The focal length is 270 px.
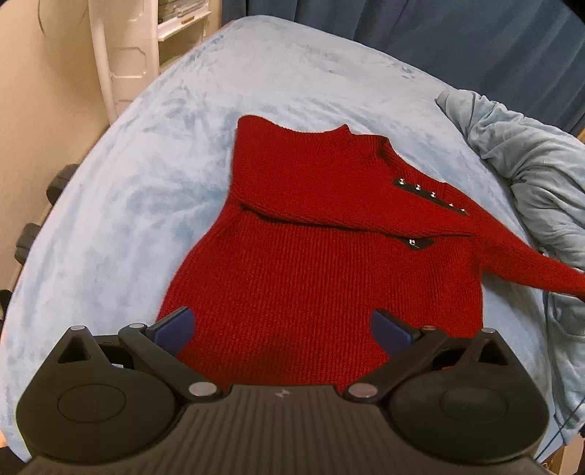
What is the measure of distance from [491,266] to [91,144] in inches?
49.48

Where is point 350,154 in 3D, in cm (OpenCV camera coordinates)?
(11.3, -16.3, 44.2)

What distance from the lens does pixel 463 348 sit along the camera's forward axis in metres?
0.079

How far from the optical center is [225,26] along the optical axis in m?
0.721

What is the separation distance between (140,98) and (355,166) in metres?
0.449

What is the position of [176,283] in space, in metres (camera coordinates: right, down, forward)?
(-0.121, 0.039, 0.285)

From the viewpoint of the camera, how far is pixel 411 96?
2.317 ft

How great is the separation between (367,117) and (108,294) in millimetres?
608

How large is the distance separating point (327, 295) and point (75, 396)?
0.947 feet

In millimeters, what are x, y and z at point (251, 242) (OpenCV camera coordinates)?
(-40, -8, 327)

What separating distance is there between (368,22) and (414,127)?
2.151 ft

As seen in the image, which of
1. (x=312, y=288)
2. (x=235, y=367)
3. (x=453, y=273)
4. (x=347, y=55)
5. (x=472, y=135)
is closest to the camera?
(x=235, y=367)

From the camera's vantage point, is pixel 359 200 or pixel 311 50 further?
pixel 311 50

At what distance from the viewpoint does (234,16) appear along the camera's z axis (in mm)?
835

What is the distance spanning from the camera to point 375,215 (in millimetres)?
372

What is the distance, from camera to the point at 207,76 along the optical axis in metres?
0.514

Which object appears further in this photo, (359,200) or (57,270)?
(359,200)

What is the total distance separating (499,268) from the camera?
380mm

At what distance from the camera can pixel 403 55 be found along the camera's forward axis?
2.883ft

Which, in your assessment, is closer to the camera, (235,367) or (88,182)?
(235,367)

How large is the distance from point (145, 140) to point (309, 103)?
13.69 inches

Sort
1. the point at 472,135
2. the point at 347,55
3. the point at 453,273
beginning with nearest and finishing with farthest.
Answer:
the point at 453,273 → the point at 472,135 → the point at 347,55

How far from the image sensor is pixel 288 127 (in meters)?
0.473
